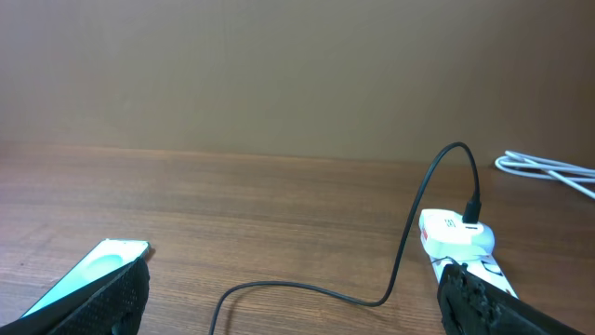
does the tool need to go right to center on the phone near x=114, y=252 no
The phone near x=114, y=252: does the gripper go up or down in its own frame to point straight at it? down
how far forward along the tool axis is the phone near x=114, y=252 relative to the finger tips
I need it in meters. 0.215 meters
